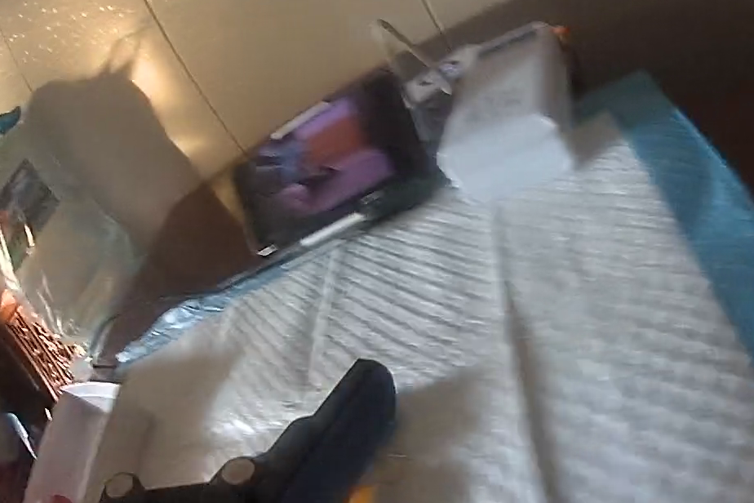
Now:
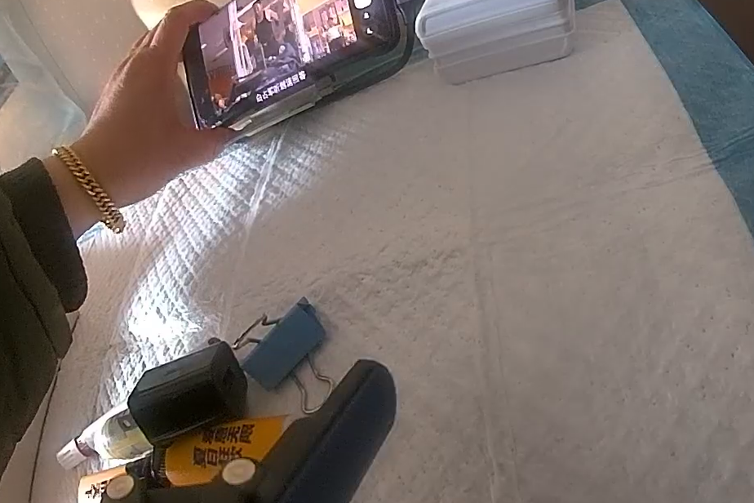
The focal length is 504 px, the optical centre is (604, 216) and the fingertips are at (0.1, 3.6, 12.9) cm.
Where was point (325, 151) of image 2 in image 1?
[375, 270]
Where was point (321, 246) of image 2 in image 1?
[384, 351]
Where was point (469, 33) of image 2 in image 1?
[484, 163]
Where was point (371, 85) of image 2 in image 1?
[406, 211]
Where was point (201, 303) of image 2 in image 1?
[279, 405]
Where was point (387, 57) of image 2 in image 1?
[416, 185]
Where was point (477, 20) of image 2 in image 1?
[490, 152]
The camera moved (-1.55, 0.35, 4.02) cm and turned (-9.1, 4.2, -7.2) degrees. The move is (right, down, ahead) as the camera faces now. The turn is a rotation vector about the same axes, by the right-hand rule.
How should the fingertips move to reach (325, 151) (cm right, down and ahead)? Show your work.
In image 1: (375, 270)
Lens distortion: too large to triangulate
Estimated depth ≈ 21.9 cm
Right of the camera ≈ -13.8 cm
Down from the camera ≈ -3.2 cm
Offset = (right, down, depth) − fingertips = (-13.8, -3.2, 21.9) − (0.1, 3.6, 12.9) = (-13.9, -6.8, 9.0) cm
Between the fingers? no
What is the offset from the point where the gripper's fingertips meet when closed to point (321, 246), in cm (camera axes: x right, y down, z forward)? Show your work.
In image 1: (384, 351)
Lens distortion: too large to triangulate
Estimated depth ≈ 17.7 cm
Right of the camera ≈ -11.3 cm
Down from the camera ≈ 1.2 cm
Offset = (right, down, depth) − fingertips = (-11.3, 1.2, 17.7) − (0.1, 3.6, 12.9) = (-11.4, -2.4, 4.8) cm
Between the fingers? no
